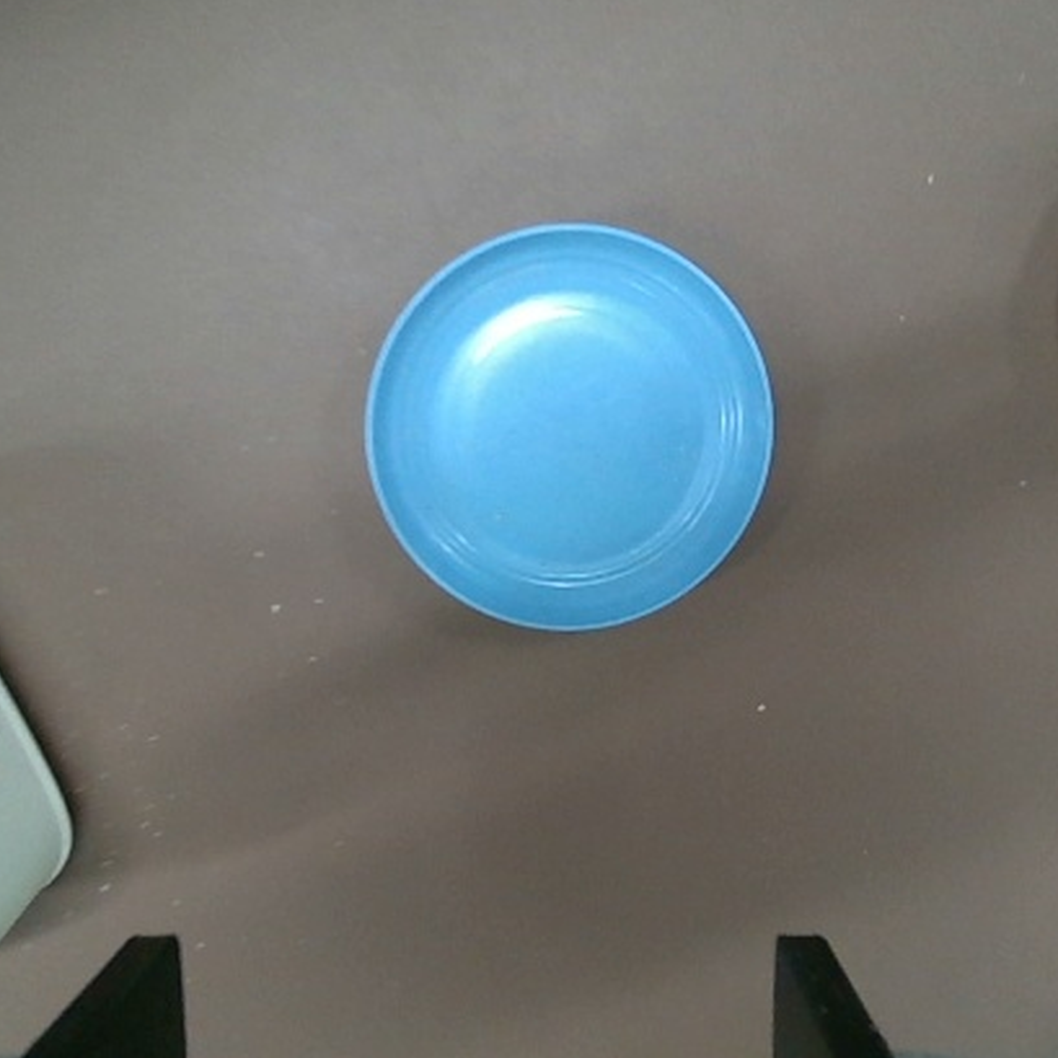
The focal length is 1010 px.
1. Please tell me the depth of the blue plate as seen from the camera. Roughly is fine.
503 millimeters
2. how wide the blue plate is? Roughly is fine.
199 millimeters
